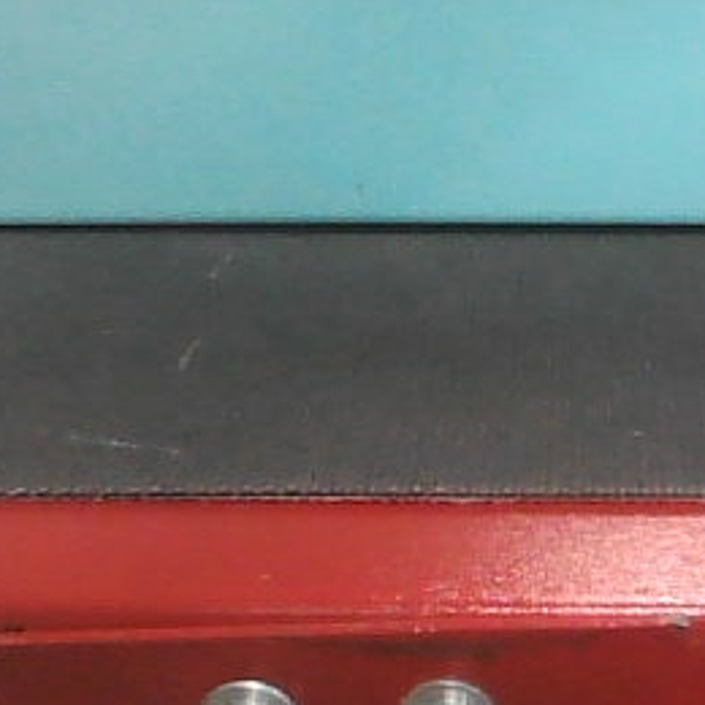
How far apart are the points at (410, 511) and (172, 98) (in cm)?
15.1
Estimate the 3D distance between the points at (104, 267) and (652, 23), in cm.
17.1
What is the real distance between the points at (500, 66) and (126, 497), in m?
0.152
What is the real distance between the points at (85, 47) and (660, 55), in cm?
16.0
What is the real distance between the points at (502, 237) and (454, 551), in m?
0.132
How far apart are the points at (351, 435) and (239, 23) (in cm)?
12.4
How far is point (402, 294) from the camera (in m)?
0.368
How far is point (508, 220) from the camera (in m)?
0.393
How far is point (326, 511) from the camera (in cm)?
28.7
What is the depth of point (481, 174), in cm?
38.8
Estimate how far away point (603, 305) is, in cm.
36.0
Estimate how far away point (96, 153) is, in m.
0.386
